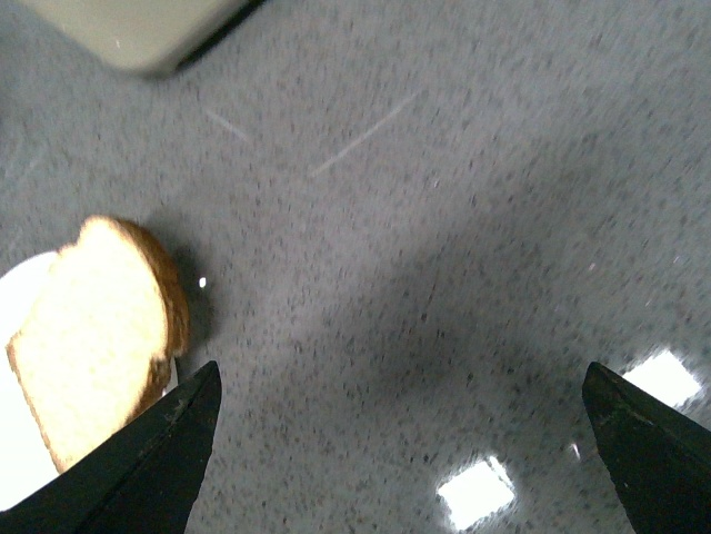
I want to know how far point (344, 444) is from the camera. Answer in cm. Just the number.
20.9
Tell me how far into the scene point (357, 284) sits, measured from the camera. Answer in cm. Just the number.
22.0
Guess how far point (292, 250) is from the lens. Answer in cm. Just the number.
23.5
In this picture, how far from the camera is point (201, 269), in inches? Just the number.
10.0
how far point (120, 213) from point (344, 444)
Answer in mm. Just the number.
204
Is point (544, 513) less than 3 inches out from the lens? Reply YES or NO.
NO
